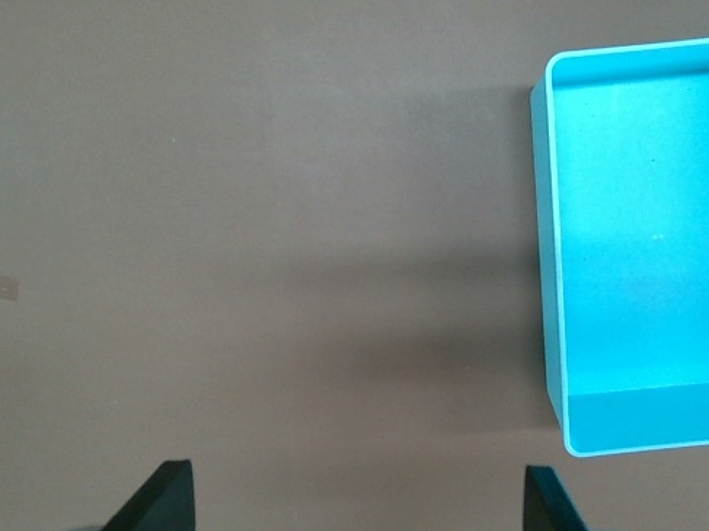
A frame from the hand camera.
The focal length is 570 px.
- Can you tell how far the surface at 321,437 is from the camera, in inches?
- Around 22.6in.
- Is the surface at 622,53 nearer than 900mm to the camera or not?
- Yes.
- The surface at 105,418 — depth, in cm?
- Around 59.4cm.
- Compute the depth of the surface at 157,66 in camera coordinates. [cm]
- Around 52.6cm.
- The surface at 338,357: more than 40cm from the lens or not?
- Yes.
